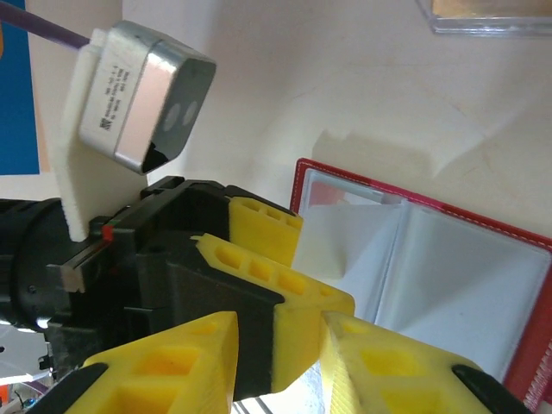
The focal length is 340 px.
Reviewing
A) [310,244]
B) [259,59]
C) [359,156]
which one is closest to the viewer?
[359,156]

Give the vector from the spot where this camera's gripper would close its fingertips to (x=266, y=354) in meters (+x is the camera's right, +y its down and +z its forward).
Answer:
(-0.004, 0.012, 0.011)

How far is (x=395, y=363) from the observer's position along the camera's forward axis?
0.234 ft

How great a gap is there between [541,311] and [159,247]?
13.9 cm

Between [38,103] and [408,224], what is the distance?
24.26 inches

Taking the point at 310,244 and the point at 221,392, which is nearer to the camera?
the point at 221,392

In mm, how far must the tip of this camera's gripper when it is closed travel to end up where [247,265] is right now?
27

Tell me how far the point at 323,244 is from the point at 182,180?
9.2 cm

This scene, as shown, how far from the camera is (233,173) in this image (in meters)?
0.307

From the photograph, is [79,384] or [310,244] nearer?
[79,384]

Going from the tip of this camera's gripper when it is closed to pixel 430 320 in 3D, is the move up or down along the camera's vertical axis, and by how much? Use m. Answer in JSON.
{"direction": "down", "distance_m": 0.019}

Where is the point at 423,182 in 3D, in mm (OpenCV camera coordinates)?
(72, -12, 164)

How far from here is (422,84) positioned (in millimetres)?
161

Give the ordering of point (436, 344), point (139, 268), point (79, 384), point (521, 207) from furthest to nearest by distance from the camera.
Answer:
point (436, 344)
point (521, 207)
point (139, 268)
point (79, 384)

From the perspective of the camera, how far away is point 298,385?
10.09 inches

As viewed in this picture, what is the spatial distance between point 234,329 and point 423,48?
0.152 metres

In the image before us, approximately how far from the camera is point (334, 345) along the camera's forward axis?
2.85 inches

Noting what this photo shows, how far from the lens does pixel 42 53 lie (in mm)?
532

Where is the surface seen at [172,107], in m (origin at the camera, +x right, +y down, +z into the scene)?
(-0.034, -0.034, 0.115)

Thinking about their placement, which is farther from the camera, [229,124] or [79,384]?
[229,124]

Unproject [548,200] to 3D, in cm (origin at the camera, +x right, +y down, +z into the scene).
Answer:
(10.2, -0.2, 12.5)

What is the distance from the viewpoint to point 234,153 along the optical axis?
0.998ft

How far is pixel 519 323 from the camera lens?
0.129 metres

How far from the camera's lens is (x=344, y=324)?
0.081m

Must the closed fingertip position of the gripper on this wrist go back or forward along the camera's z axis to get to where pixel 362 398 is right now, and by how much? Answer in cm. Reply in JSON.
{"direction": "back", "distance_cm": 4.0}

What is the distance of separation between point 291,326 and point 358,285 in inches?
3.79

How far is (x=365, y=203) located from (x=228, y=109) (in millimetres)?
175
